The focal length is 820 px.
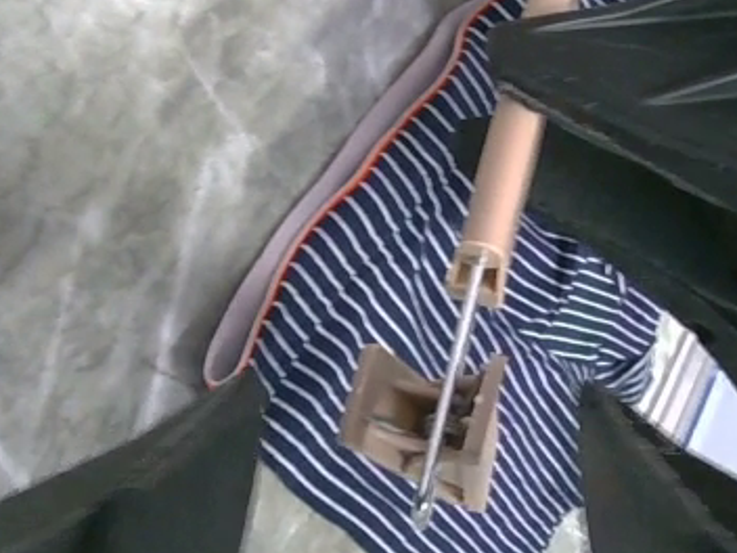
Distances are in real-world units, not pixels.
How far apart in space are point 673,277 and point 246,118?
118 mm

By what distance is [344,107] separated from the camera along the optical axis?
251 mm

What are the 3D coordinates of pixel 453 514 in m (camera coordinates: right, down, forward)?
(0.033, 0.093, 0.317)

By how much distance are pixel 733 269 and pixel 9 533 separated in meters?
0.16

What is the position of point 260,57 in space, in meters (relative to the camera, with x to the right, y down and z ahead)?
(-0.028, -0.059, 0.225)

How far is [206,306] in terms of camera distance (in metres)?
0.22

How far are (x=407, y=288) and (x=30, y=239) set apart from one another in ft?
0.40

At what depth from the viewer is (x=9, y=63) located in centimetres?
17.8

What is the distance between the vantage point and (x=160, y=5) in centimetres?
20.1

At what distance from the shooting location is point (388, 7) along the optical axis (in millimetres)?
259

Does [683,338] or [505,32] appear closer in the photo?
[505,32]

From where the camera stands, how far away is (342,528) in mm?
271

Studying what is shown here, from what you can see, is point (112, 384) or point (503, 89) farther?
point (112, 384)

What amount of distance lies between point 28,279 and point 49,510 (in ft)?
0.36

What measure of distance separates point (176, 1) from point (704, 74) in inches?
4.92

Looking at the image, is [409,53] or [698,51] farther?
[409,53]

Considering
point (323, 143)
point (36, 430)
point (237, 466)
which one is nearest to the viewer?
point (237, 466)

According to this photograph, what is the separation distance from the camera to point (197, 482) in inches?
4.39

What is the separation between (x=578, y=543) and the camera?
424mm

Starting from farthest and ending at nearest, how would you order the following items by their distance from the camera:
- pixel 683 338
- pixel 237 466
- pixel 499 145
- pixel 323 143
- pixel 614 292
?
pixel 683 338, pixel 614 292, pixel 323 143, pixel 499 145, pixel 237 466

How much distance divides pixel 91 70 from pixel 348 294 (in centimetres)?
9.7

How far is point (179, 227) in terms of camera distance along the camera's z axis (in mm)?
213

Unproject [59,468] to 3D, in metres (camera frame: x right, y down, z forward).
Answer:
(-0.072, 0.045, 0.197)
